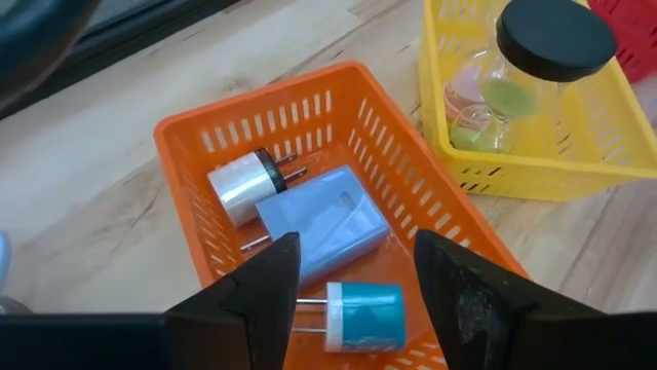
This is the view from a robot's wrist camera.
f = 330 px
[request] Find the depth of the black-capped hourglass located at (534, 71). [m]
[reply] 0.133
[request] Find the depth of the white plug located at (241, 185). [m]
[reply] 0.171
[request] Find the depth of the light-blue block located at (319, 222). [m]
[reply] 0.164
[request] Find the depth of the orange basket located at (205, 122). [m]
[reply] 0.164
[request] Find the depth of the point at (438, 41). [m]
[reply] 0.260
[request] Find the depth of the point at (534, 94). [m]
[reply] 0.143
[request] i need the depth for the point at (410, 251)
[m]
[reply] 0.186
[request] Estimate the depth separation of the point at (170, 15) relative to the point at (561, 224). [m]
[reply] 0.057
